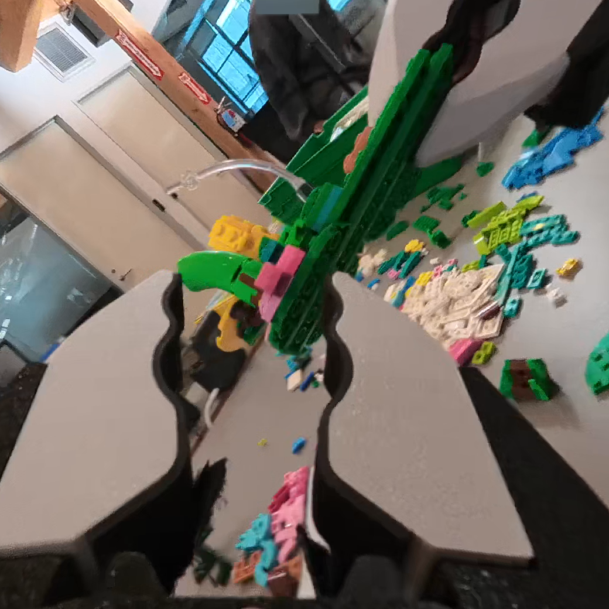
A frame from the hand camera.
point (605, 4) range from camera (inches): 6.7
nearest pick (point (512, 568), point (88, 300)): point (512, 568)
estimated depth of point (294, 134) (inches): 90.3
more distant of point (111, 246) / point (563, 487): point (111, 246)
depth reading for point (593, 515) (inches): 2.8
Euclidean distance point (294, 134) to point (593, 515) (inches): 93.8
direct distance point (563, 487)–point (605, 4) (inches): 6.6
